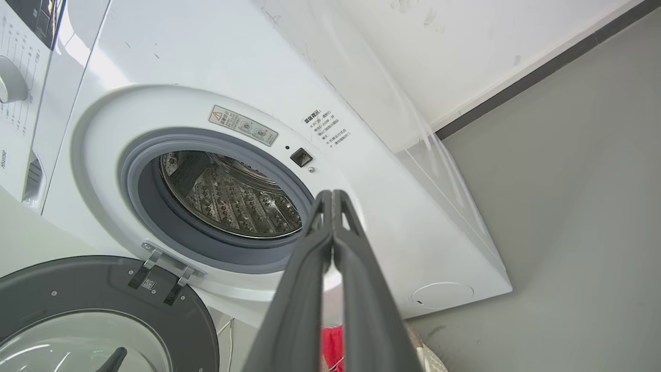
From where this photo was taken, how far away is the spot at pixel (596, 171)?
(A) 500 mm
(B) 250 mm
A
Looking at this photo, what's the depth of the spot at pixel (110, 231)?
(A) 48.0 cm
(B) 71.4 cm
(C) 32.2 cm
A
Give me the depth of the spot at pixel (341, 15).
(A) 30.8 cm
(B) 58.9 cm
B
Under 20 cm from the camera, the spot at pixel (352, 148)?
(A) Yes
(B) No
B
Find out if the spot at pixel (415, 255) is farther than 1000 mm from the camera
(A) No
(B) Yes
A
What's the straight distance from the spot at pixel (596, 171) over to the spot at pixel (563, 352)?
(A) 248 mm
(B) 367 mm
B
